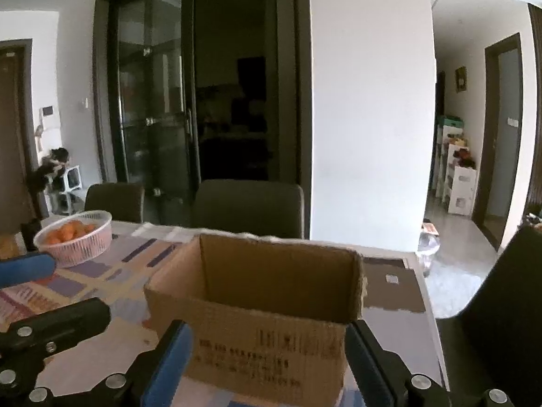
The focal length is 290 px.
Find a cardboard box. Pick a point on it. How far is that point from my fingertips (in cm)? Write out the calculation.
Where the fingertips would meet: at (270, 325), depth ~ 12.9 cm
Cardboard box: at (249, 311), depth ~ 26.3 cm
Ahead = object depth - fingertip depth = 26.3 - 12.9 = 13.4 cm
Right of the fingertips ~ -1.8 cm
Down from the fingertips ~ 2.4 cm
Straight-line distance = sqrt(ahead**2 + right**2 + down**2) = sqrt(13.4**2 + (-1.8)**2 + 2.4**2) = 13.7 cm
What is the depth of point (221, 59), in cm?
147.1
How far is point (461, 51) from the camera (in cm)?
267.2
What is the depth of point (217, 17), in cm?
133.1
